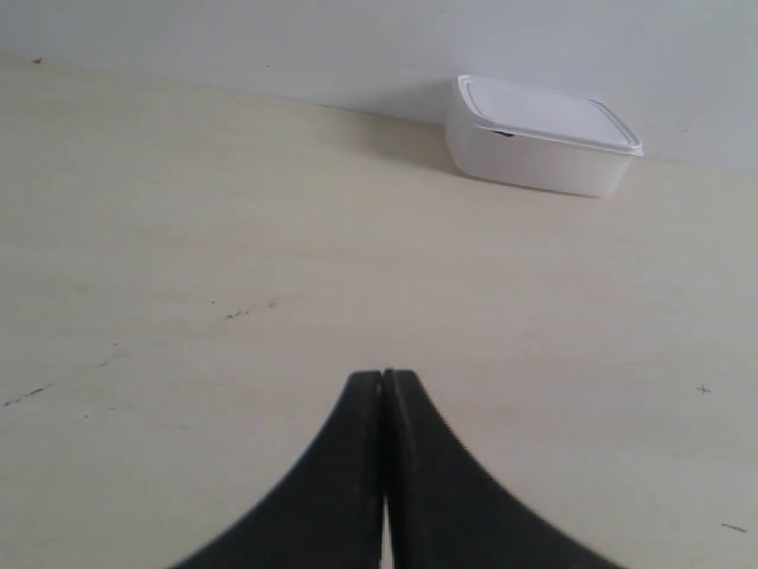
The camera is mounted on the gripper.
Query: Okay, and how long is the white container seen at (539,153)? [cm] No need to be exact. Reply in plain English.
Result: I'd guess 19cm.
